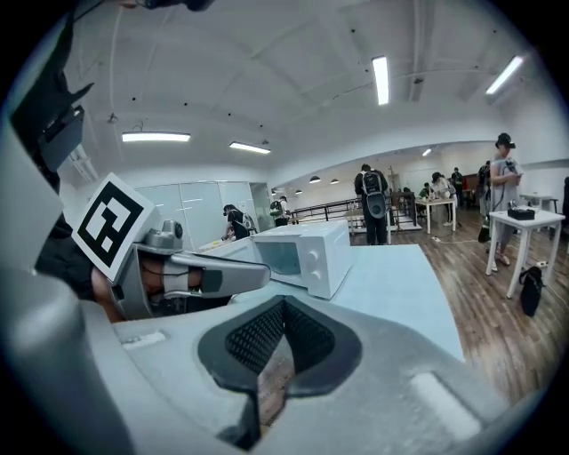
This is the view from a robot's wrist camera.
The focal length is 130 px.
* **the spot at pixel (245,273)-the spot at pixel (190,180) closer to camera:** spot at pixel (245,273)
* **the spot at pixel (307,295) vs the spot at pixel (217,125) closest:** spot at pixel (307,295)
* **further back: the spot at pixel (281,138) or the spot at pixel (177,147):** spot at pixel (281,138)
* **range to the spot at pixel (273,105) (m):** 2.6
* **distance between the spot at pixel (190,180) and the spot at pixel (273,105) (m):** 2.8
